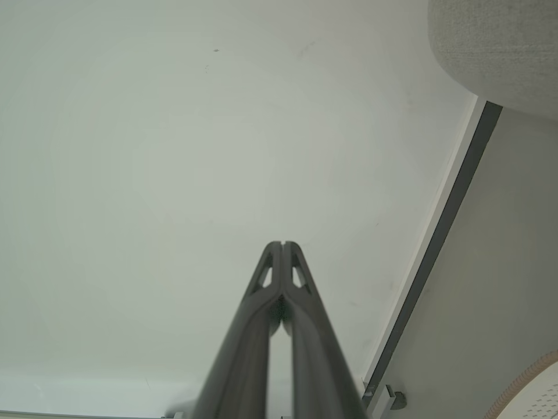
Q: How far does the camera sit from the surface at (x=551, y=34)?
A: 6.9 inches
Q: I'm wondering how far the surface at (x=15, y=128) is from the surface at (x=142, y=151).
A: 9.5 inches
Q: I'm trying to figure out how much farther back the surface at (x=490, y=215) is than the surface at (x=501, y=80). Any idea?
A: 13.6 inches
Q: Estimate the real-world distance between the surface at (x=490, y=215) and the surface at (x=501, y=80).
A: 17.7 inches
